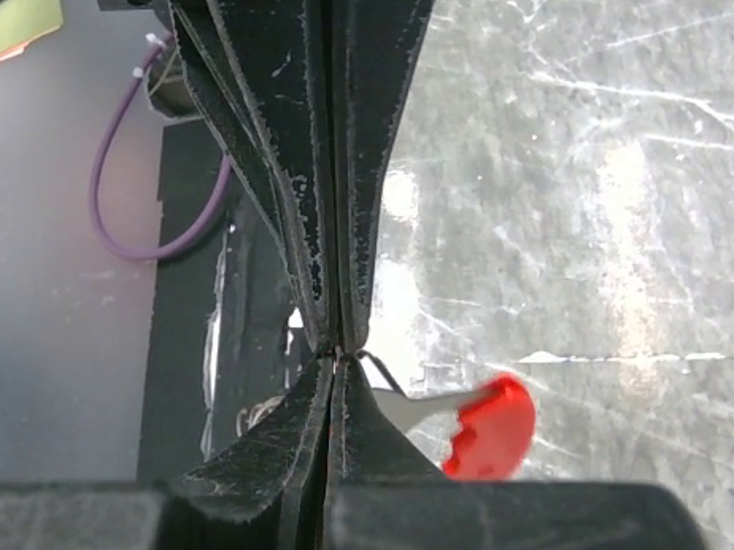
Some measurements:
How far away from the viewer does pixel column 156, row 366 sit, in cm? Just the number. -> 44.0
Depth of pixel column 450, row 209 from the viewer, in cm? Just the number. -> 42.1
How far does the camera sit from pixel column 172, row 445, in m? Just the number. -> 0.419
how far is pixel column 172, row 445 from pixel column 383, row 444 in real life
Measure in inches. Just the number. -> 14.4
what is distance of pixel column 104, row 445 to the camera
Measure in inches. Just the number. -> 17.0
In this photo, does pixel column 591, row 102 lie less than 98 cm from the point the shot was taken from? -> yes
